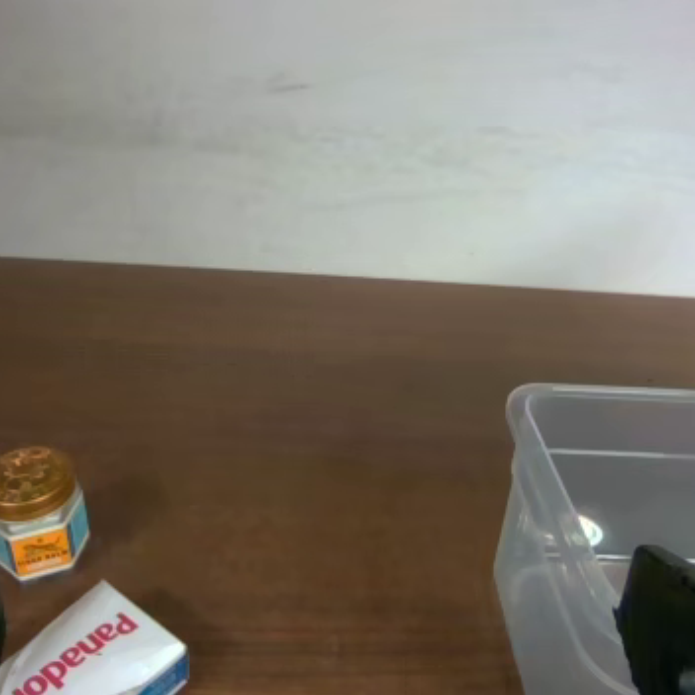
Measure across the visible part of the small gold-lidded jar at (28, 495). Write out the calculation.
True size: about 5.7 cm
Endpoints: (18, 451), (48, 573)
Size in the image = sqrt((48 - 18)^2 + (573 - 451)^2) = 126 px
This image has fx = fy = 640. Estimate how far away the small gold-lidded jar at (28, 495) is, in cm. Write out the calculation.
Distance = focal length * true size / size in the image = 640 * 5.7 / 126 = 29.0 cm
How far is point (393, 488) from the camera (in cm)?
36.7
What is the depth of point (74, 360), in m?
0.462
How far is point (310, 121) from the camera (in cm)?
56.4
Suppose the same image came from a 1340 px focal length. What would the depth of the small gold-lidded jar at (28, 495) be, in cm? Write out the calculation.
Distance = focal length * true size / size in the image = 1340 * 5.7 / 126 = 60.6 cm
